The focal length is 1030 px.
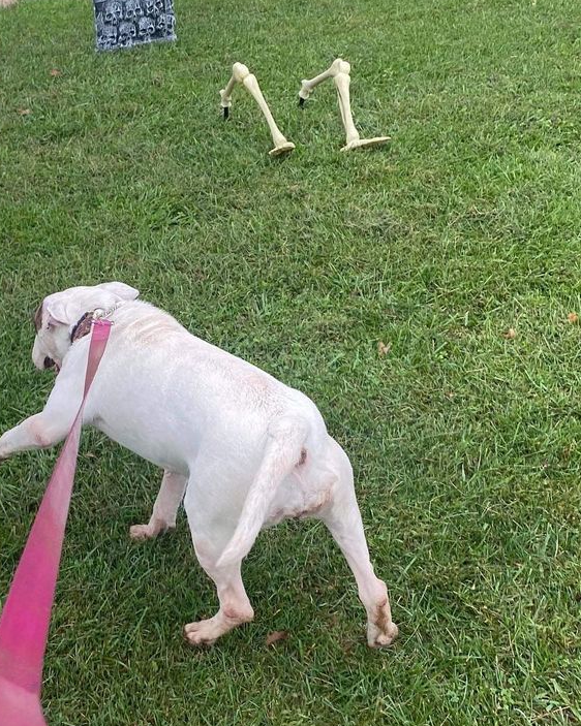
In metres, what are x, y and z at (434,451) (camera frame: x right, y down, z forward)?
(0.45, 0.28, 3.29)

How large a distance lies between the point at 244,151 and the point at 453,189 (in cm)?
117

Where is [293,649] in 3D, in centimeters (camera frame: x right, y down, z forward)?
(1, 74, 264)

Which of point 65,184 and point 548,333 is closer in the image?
point 548,333

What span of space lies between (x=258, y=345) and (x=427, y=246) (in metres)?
1.05

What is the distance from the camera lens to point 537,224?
15.1 feet

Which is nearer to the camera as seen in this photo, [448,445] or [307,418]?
[307,418]

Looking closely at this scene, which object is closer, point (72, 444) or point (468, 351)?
point (72, 444)

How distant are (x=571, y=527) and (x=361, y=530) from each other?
836mm

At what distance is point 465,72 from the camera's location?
21.0 feet

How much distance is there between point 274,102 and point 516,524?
367cm

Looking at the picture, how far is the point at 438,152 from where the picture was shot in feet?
17.5

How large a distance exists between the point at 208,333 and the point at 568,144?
2.47 metres

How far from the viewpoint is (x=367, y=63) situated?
6609mm

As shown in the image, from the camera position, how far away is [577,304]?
4028 mm

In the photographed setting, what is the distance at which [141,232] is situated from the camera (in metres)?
4.67

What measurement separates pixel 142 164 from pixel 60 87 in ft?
4.85

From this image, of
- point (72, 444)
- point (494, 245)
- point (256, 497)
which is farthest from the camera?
point (494, 245)

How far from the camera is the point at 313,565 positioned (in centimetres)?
292

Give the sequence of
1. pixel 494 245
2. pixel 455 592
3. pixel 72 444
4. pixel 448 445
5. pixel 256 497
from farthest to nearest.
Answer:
1. pixel 494 245
2. pixel 448 445
3. pixel 455 592
4. pixel 256 497
5. pixel 72 444

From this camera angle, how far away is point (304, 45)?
6.97m

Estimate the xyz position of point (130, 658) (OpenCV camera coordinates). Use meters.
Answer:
(-0.41, 0.76, 2.61)

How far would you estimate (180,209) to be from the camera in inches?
193
